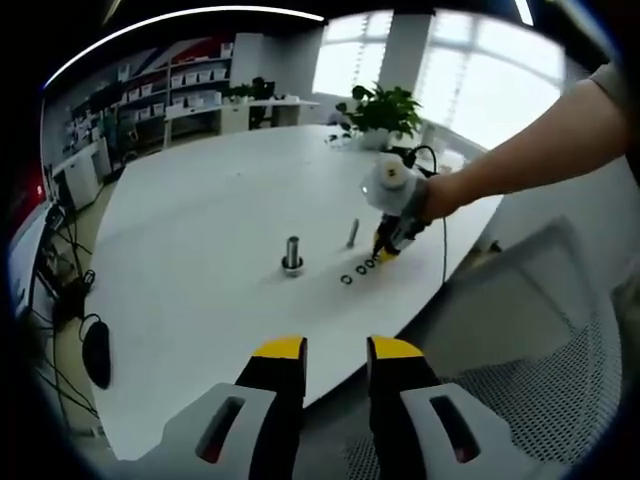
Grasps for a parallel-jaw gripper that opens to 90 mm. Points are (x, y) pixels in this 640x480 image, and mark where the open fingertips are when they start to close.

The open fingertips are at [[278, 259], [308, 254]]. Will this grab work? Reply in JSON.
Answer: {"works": true}

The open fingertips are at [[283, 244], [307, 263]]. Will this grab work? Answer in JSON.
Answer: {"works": true}

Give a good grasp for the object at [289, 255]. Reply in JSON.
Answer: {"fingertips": [[275, 256], [310, 254]]}

